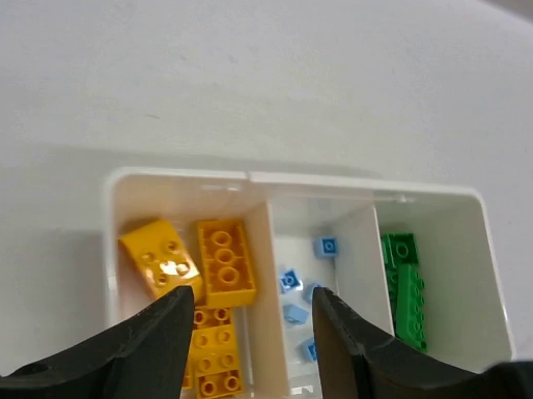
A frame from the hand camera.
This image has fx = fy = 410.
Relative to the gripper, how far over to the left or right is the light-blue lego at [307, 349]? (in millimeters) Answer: 33 millimeters right.
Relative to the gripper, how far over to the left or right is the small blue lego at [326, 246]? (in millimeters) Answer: 50 millimeters right.
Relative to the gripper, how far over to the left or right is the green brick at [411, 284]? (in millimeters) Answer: 122 millimeters right.
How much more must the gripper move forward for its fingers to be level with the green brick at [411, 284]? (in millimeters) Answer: 112 millimeters.
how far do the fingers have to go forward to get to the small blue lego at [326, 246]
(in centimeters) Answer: 13.9 centimeters.
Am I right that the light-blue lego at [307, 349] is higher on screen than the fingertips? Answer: No.
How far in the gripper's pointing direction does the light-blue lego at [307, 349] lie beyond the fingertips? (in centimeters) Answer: 6.3 centimeters.
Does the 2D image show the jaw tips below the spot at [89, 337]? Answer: No.
